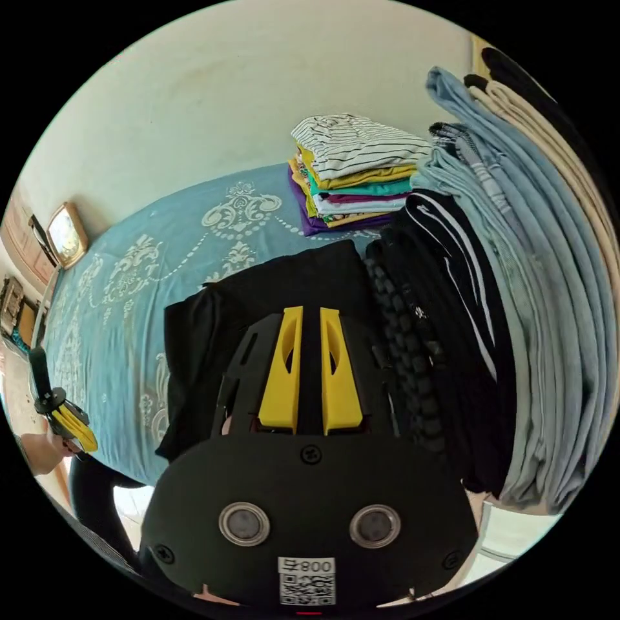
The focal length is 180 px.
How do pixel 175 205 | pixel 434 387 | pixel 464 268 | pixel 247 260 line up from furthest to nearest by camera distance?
pixel 175 205
pixel 247 260
pixel 434 387
pixel 464 268

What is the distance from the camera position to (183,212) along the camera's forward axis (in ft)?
1.709

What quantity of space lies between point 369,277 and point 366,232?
0.680ft

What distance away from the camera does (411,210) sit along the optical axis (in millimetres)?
162

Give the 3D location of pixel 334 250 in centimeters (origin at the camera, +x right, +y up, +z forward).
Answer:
(4.1, 11.0, 29.7)

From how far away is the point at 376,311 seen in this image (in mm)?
261

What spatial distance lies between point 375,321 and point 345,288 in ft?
0.221

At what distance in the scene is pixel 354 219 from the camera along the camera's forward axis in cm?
37.7

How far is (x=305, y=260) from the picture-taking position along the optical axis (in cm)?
30.3

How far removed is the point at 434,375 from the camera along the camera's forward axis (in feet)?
0.550

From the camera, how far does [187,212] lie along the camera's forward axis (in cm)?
51.9

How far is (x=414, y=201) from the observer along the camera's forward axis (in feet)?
0.510

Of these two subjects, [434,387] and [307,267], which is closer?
[434,387]

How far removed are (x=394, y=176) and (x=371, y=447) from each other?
441 mm

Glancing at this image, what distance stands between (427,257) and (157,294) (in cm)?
54.8

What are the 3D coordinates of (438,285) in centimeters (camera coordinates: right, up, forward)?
(13.1, 3.0, 15.7)

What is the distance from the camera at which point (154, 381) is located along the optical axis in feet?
0.878

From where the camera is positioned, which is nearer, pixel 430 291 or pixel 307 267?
pixel 430 291

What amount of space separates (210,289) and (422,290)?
1.066ft

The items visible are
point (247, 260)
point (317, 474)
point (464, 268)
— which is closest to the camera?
point (317, 474)

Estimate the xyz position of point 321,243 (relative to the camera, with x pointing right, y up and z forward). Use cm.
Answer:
(2.7, 17.0, 40.5)

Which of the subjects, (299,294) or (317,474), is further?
(299,294)

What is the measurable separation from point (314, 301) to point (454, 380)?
21.1 cm
